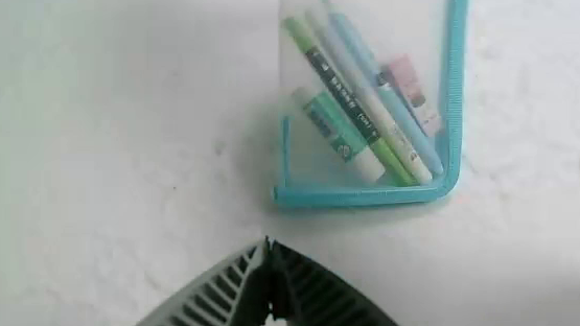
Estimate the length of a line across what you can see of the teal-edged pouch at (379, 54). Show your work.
Actual span ≈ 14.3 cm
Edges: (280, 52), (462, 57)
Span in the image = √((462 - 280)² + (57 - 52)²) = 182 px
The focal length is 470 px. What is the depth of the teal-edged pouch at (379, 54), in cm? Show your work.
Depth = focal length · actual span / span in the image = 470 · 14.3 / 182 = 36.9 cm
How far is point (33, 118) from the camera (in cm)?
41.6
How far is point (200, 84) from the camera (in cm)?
39.8
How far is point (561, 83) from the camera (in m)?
0.34
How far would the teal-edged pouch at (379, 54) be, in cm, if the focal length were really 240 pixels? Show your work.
Depth = focal length · actual span / span in the image = 240 · 14.3 / 182 = 18.9 cm
